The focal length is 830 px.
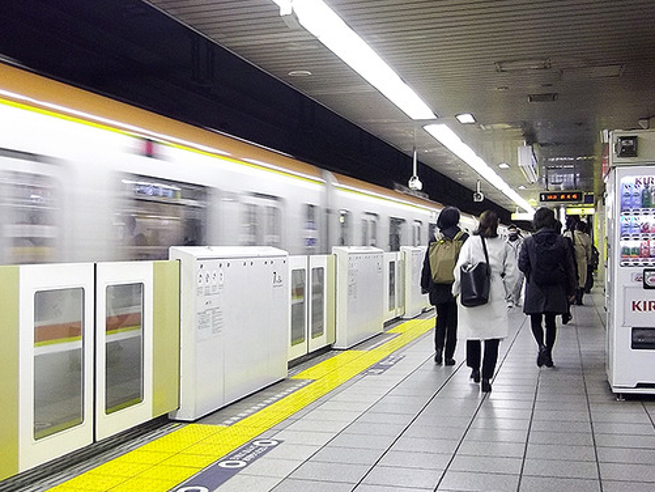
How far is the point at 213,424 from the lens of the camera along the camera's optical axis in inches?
227

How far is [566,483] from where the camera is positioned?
14.7 feet

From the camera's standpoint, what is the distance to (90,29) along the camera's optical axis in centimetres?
654

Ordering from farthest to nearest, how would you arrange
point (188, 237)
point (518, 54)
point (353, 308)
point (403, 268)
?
point (403, 268) > point (353, 308) > point (518, 54) > point (188, 237)

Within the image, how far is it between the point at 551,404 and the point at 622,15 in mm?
3062

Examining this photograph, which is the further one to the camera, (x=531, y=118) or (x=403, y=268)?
(x=403, y=268)

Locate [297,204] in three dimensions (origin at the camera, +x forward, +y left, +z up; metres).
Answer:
(9.28, 0.34, 0.46)

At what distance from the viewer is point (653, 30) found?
7.14 meters

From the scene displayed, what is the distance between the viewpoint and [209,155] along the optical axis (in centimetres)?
680

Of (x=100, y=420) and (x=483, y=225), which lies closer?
(x=100, y=420)

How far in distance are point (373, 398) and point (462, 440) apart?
1.52 meters

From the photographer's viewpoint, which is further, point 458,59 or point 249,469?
point 458,59

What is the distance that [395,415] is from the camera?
6199 millimetres

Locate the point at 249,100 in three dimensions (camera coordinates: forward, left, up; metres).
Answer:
(9.30, 0.88, 1.62)

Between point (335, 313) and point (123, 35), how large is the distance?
4.36 metres

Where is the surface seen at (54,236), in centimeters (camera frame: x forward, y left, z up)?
(460, 155, 6)

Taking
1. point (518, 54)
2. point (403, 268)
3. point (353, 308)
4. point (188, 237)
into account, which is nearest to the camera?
point (188, 237)

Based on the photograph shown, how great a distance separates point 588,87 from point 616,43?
6.56 feet

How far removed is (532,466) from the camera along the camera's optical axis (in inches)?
190

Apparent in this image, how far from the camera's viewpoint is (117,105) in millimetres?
5352

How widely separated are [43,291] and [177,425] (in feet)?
6.05

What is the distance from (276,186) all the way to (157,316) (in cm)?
334

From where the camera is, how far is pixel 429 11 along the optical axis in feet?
21.2
